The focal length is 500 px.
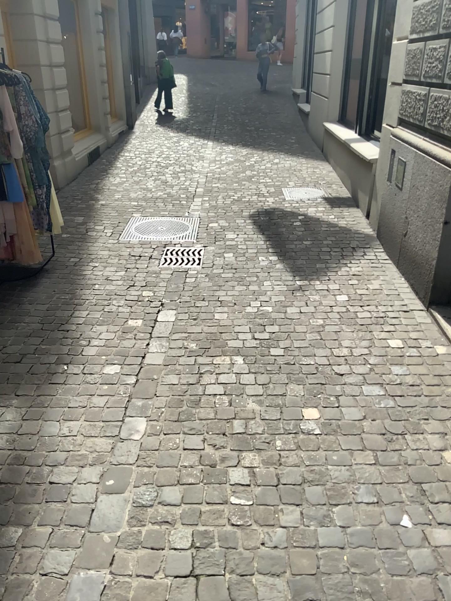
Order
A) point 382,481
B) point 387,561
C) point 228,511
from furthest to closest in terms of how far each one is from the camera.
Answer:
point 382,481, point 228,511, point 387,561

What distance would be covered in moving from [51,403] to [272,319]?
1551 millimetres

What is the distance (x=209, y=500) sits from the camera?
1.97 meters

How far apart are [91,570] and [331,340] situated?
1.95 m

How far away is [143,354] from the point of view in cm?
302

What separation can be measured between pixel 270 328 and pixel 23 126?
7.98ft

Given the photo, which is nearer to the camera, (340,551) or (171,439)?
(340,551)

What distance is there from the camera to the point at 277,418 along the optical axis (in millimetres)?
2451

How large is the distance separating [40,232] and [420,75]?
339 cm

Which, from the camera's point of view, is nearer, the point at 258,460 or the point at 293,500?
the point at 293,500

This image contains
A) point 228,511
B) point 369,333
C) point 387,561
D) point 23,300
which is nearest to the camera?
point 387,561

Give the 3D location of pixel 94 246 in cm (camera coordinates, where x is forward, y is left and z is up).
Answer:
(475, 125, 45)

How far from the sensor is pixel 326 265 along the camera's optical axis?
4379mm

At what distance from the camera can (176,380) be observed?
2.77m

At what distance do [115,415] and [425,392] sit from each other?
1.62m

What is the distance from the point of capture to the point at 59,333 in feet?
10.6

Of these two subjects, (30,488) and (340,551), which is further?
(30,488)

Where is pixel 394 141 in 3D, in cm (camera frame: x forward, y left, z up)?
(422, -144, 130)

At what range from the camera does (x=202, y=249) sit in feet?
15.5

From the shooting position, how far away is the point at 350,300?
12.1 ft

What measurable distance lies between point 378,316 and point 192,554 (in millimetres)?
2197

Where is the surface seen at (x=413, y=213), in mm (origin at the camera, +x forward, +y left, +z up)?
(3828, -1453, 618)

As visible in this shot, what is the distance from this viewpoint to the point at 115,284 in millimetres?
4008
